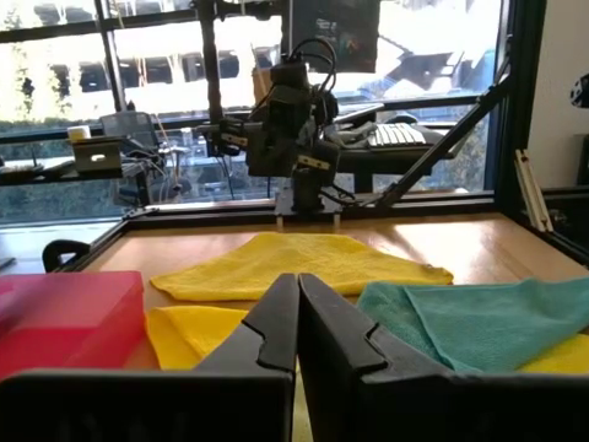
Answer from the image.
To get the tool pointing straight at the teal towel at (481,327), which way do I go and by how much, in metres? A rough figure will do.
0.20 meters to the right, 0.17 meters down.
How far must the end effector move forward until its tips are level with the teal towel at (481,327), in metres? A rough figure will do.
0.23 meters.
